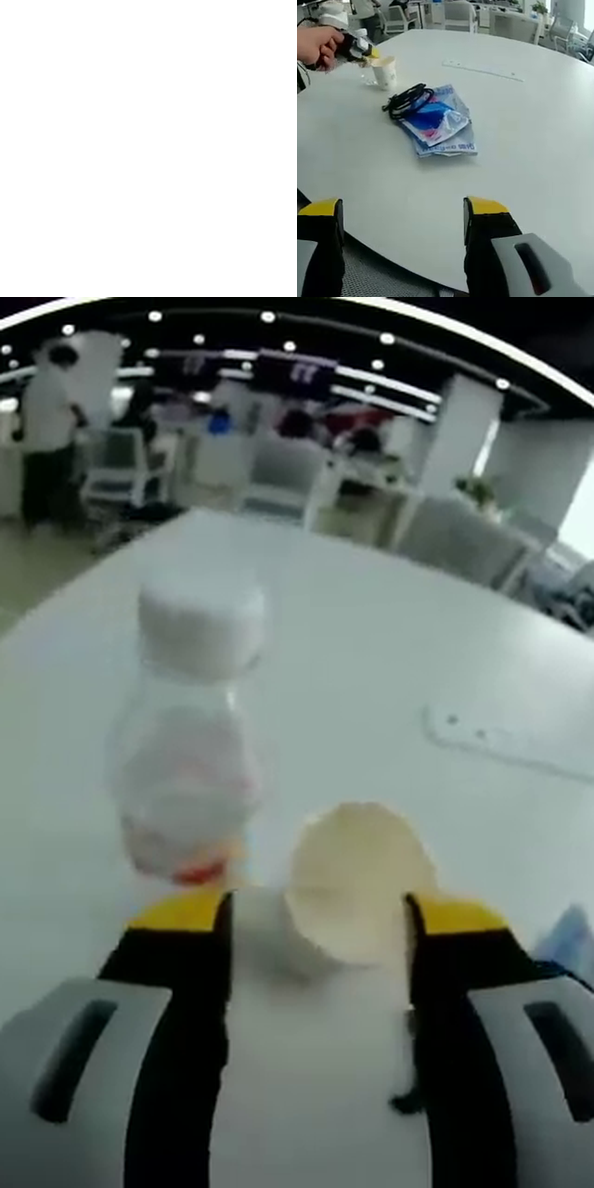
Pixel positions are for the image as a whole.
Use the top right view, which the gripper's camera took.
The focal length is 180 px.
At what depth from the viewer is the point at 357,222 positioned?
221mm

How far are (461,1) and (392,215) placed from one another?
8.927 feet

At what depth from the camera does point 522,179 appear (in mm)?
285

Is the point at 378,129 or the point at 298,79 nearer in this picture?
the point at 378,129

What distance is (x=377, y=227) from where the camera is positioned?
0.726 ft

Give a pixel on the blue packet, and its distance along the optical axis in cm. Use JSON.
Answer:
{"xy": [439, 125], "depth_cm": 31.1}

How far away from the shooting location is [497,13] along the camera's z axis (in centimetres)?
107.8

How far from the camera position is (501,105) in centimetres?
42.1

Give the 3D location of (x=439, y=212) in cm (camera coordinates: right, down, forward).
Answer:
(-0.5, 9.3, 24.6)

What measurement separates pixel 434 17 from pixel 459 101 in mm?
4916

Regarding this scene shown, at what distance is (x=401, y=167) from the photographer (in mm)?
296

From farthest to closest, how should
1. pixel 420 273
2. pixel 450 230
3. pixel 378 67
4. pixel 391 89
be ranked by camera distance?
pixel 391 89
pixel 378 67
pixel 450 230
pixel 420 273

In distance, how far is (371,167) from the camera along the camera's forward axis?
11.44 inches

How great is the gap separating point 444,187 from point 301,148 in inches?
12.82

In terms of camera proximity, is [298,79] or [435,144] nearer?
[435,144]

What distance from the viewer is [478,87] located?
0.477 meters

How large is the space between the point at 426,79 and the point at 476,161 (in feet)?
1.046

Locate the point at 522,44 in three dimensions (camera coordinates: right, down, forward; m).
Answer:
(0.489, -0.563, 0.829)
